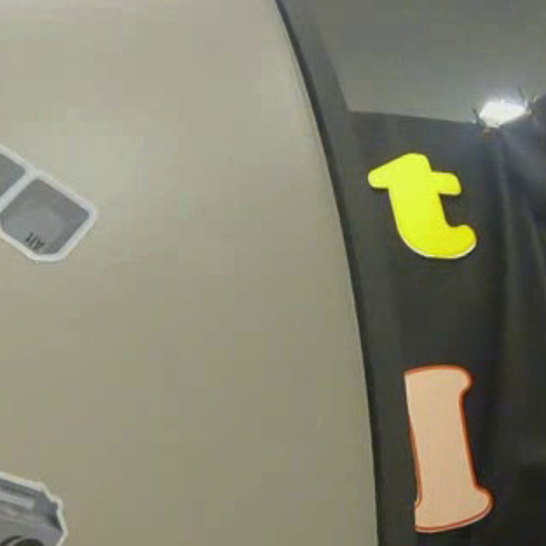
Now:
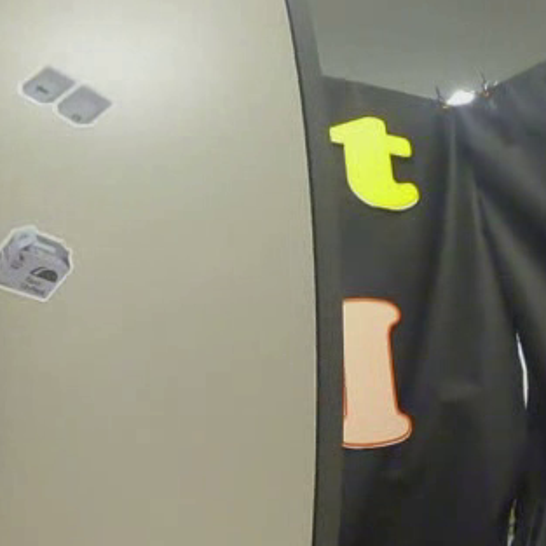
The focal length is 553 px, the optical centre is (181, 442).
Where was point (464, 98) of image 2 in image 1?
[507, 119]
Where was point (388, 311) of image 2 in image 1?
[457, 377]
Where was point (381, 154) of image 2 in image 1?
[428, 195]
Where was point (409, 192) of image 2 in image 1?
[464, 236]
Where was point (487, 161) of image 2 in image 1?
[542, 189]
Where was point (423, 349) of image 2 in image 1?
[497, 411]
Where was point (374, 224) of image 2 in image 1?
[432, 278]
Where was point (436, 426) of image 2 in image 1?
[517, 494]
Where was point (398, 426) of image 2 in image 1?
[477, 503]
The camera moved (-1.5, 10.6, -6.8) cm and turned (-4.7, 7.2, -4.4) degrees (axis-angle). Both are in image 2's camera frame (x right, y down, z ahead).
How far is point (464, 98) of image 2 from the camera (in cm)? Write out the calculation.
In image 1: (507, 119)
Lens distortion: too large to triangulate
Estimated depth: about 96.6 cm
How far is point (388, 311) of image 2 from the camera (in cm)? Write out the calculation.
In image 1: (457, 377)
Lens distortion: too large to triangulate
Estimated depth: about 99.3 cm
